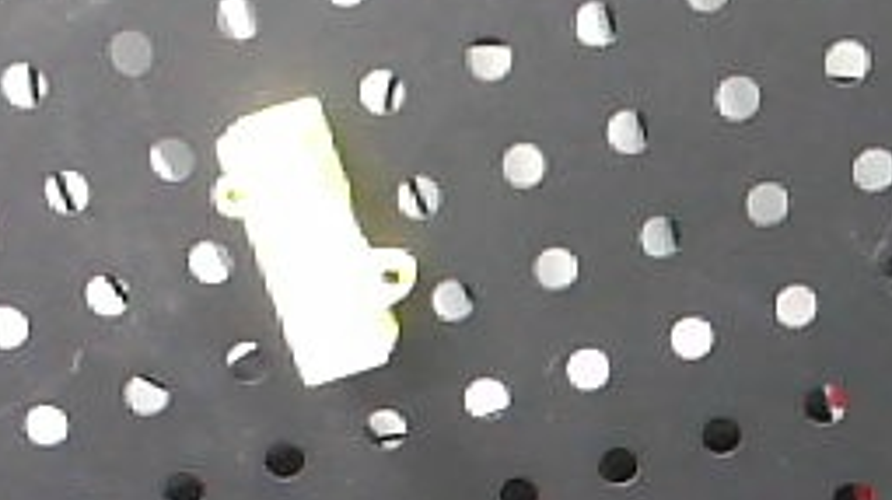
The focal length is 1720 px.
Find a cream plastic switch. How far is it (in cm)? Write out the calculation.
Location: (334, 284)
Endpoints: (253, 111), (380, 365)
Apparent size = √((380 - 253)² + (365 - 111)²) = 284 px
True size ≈ 3.8 cm
Distance = focal length × true size / apparent size = 1720 × 3.8 / 284 = 23.0 cm
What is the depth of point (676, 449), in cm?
25.5
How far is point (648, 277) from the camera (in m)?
0.25
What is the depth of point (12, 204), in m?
0.24
